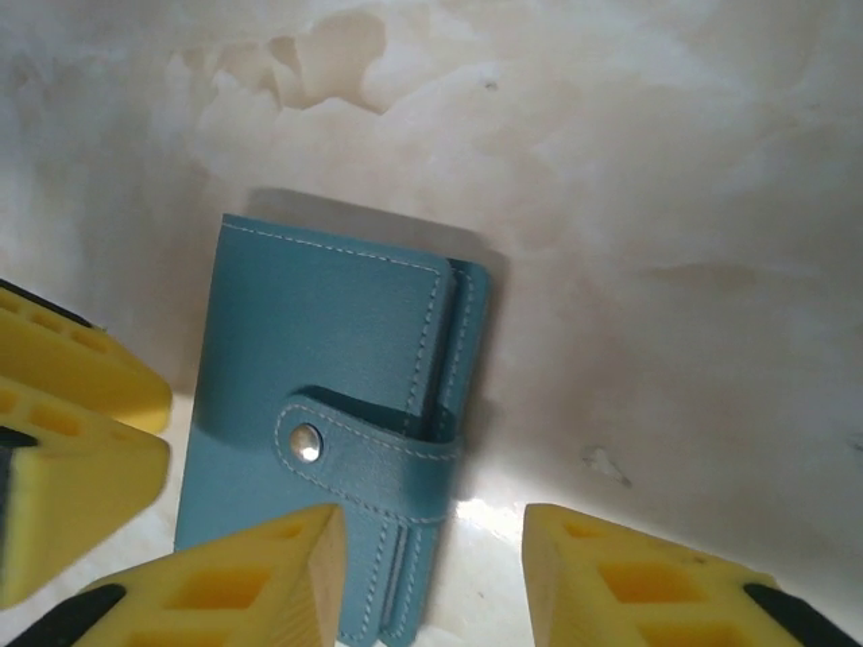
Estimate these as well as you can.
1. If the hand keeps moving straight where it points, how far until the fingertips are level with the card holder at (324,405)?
Approximately 0.042 m.
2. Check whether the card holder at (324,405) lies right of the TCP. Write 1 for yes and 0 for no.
0
